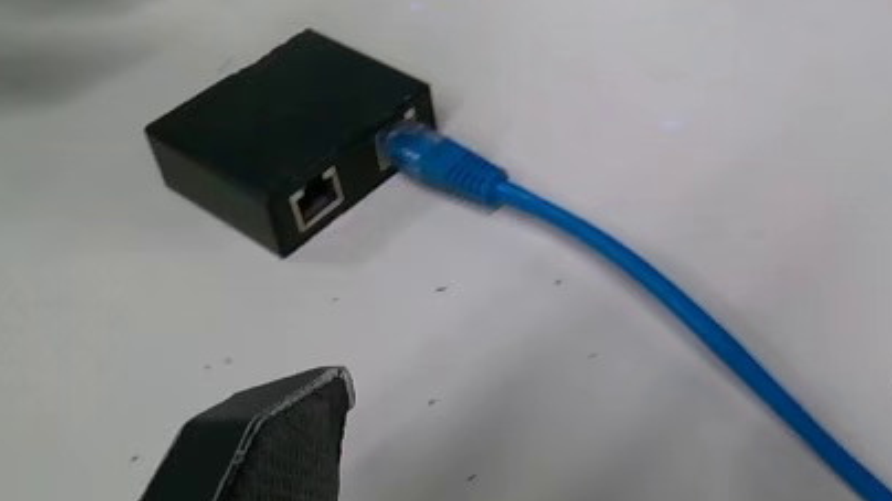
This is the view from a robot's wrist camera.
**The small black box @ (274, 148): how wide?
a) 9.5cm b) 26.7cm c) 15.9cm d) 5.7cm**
d

